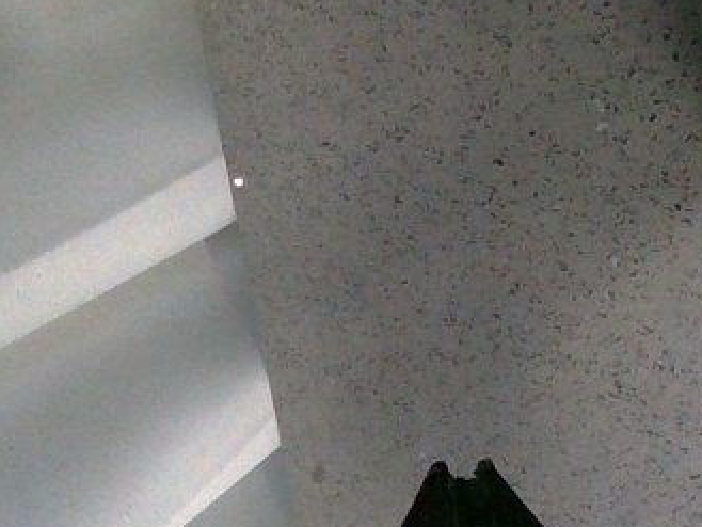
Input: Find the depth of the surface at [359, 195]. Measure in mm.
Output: 361 mm
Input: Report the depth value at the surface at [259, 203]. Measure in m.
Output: 0.407 m
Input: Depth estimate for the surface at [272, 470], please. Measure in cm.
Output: 48.7 cm
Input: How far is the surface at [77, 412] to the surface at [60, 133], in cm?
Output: 12.2 cm
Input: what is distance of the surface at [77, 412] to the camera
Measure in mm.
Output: 375 mm
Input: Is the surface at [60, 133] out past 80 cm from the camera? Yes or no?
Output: No
